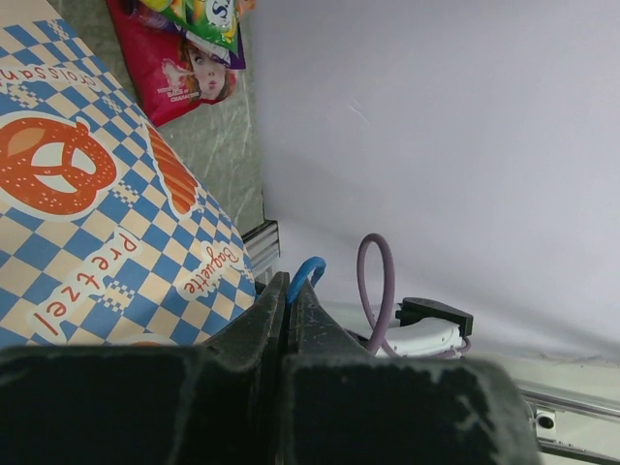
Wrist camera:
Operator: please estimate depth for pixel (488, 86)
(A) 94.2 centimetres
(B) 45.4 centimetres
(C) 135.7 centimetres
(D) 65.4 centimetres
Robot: (D) 65.4 centimetres
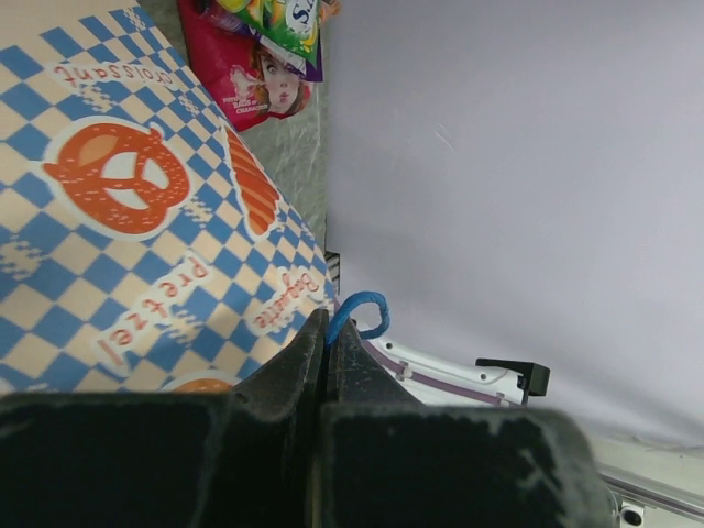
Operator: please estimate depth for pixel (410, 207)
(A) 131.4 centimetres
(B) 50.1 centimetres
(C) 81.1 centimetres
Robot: (C) 81.1 centimetres
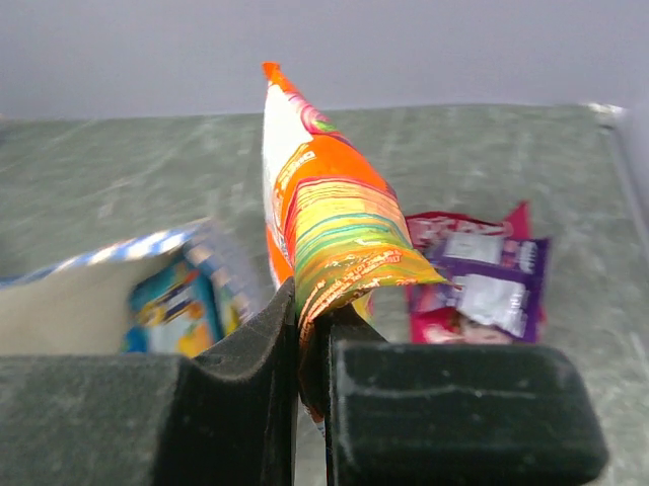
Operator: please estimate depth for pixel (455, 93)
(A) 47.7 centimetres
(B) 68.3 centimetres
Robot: (B) 68.3 centimetres
